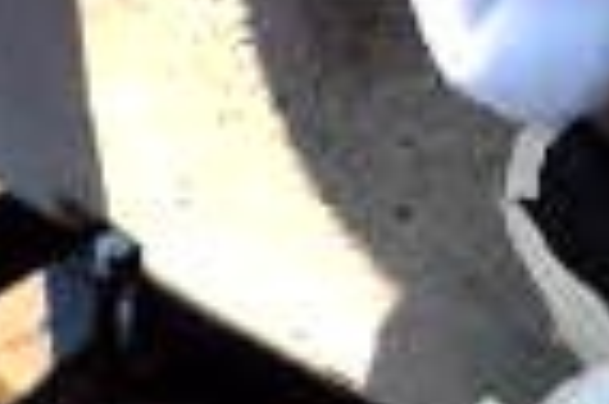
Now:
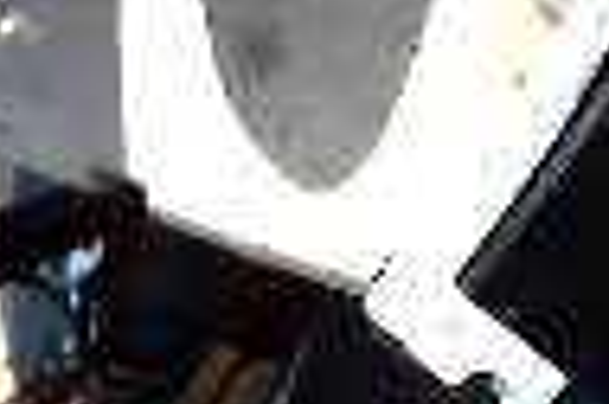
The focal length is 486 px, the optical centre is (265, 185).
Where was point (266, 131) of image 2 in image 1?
[358, 190]
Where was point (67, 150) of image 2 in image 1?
[17, 158]
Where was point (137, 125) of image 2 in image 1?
[114, 139]
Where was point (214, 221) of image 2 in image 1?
[251, 319]
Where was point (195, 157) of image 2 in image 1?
[215, 212]
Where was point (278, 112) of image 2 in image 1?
[390, 155]
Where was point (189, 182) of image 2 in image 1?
[206, 251]
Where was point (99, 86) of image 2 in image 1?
[50, 64]
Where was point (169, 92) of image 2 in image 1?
[163, 87]
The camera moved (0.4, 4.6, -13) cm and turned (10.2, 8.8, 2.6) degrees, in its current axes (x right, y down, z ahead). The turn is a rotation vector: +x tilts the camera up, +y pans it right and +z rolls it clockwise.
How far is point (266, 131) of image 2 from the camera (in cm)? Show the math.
Match in image 1: (358, 190)
Lens distortion: small
Without the rotation = (358, 190) rotated by (-10.2, -8.8, -2.6) degrees = (285, 274)
Parallax in y = 274 - 131 = 143 px
Pixels from centre = 274 - 185 = 89 px
Depth = (focal length * move down - pixels from centre * move ahead) / parallax = (486 * 4.6 - 89 * (-13)) / 143 = (2235.6 - (-1157)) / 143 = 3392.6 / 143 = 23.7 cm
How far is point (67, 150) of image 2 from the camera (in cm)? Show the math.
Match in image 1: (17, 158)
Lens distortion: too large to triangulate
Depth by eye ~ 28.5 cm
